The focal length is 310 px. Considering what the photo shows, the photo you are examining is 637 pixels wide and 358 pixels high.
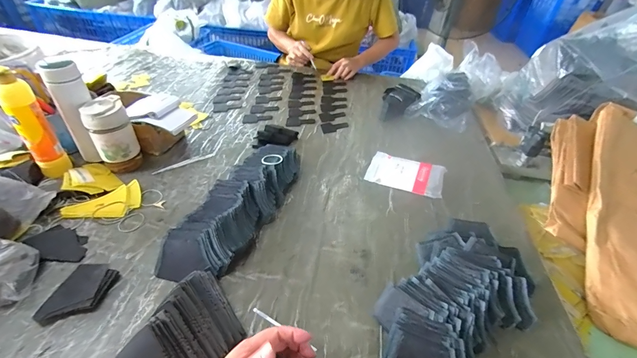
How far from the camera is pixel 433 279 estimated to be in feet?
1.580

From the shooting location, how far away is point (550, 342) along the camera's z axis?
46.3 cm

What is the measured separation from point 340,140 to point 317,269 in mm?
420

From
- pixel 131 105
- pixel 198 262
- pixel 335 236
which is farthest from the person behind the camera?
pixel 131 105

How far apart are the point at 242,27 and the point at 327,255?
214.0cm

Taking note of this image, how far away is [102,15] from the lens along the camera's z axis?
7.083 feet

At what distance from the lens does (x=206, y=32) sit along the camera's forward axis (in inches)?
76.56

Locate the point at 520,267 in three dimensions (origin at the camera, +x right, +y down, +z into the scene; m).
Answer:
(0.331, 0.145, 0.507)

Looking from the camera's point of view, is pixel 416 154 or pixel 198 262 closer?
pixel 198 262

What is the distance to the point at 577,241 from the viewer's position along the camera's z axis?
61.5cm

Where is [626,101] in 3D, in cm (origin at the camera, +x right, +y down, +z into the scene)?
(69.2, -17.3, 69.5)

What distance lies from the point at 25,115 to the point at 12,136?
21.2 centimetres

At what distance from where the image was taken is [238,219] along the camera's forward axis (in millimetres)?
566

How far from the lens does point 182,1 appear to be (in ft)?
7.013

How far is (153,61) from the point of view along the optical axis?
1.137 m

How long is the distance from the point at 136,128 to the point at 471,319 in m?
0.747

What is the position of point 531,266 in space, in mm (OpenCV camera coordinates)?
(386, 159, 561)

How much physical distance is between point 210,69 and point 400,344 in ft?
3.533

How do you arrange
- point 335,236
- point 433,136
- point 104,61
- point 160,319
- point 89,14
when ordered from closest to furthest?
point 160,319 → point 335,236 → point 433,136 → point 104,61 → point 89,14

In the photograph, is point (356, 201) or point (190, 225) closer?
point (190, 225)

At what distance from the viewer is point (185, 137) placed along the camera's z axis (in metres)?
0.823

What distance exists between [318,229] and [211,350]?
0.279 metres

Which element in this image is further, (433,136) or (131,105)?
(433,136)
